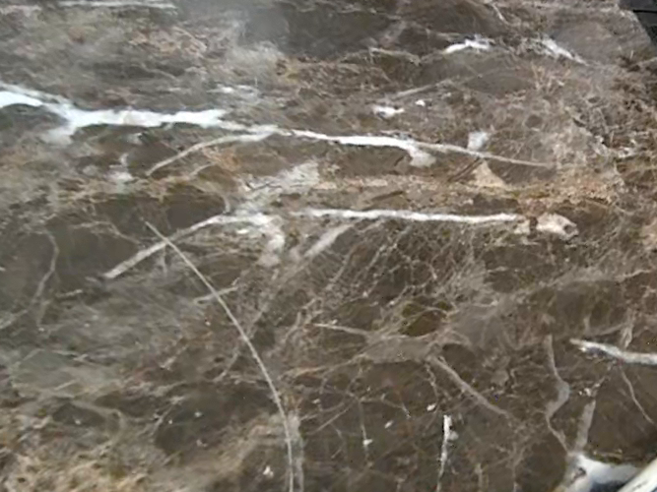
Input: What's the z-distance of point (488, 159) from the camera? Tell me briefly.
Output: From the lens, point (488, 159) is about 284 millimeters away.
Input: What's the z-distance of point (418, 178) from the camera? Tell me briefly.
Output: From the lens, point (418, 178) is about 275 millimeters away.
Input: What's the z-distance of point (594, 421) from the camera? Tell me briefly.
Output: From the lens, point (594, 421) is about 197 millimeters away.
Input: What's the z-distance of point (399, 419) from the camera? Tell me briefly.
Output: From the lens, point (399, 419) is about 203 millimeters away.
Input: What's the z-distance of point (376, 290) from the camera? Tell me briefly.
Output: From the lens, point (376, 290) is about 237 millimeters away.
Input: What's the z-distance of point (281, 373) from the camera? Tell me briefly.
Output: From the lens, point (281, 373) is about 216 millimeters away.
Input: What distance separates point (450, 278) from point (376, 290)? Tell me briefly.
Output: Measured point to point, point (450, 278) and point (376, 290) are 27 millimeters apart.
